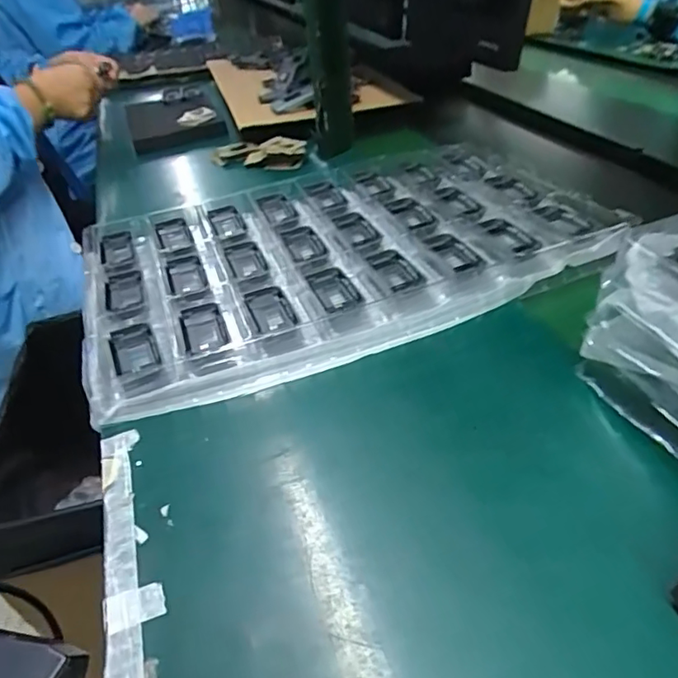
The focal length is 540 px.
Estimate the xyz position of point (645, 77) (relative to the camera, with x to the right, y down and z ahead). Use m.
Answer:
(0.754, -0.642, 1.331)

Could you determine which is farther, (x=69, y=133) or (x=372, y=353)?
(x=69, y=133)

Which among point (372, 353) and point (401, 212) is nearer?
point (372, 353)

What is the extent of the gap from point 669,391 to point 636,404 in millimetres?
35

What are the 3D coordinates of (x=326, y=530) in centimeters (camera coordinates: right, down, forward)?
(-0.8, 11.4, 32.2)

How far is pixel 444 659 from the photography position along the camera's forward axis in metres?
0.262

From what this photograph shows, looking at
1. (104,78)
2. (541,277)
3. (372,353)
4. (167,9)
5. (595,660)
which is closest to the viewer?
(595,660)

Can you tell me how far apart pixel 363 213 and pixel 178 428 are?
1.081 ft

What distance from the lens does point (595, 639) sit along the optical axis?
0.264 metres

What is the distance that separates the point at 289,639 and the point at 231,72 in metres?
1.076

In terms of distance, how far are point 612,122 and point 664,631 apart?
5.116ft

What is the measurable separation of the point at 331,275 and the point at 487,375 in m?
0.183

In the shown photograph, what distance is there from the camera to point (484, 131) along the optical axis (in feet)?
3.498

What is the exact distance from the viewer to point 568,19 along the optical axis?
140.8cm

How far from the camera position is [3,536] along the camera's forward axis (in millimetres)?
587

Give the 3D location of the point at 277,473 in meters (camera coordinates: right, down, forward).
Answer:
(-0.041, 0.089, 0.357)

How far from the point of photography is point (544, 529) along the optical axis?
0.310 meters

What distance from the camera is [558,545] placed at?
0.303m

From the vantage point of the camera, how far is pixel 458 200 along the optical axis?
608mm

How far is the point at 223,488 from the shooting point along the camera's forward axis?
357mm

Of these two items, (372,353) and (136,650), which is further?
(372,353)

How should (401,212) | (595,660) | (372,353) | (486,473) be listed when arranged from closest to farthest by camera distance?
1. (595,660)
2. (486,473)
3. (372,353)
4. (401,212)

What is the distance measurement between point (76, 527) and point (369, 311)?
16.46 inches
